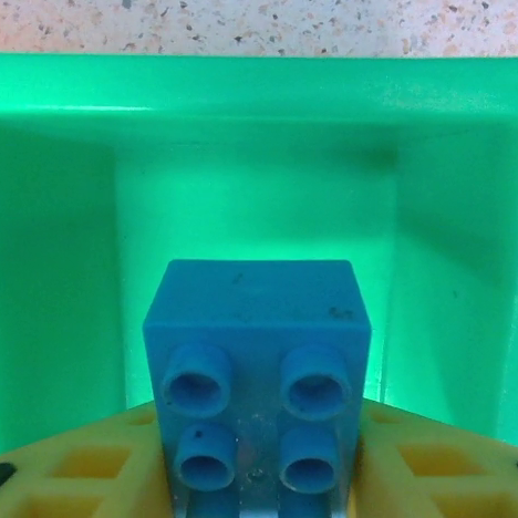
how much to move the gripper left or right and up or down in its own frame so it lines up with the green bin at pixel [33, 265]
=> left by 0.055 metres, up by 0.024 metres
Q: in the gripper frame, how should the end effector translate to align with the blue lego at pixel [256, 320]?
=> left by 0.001 metres, up by 0.038 metres
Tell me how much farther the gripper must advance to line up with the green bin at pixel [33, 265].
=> 0.025 metres
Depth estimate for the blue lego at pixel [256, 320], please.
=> 0.060 metres
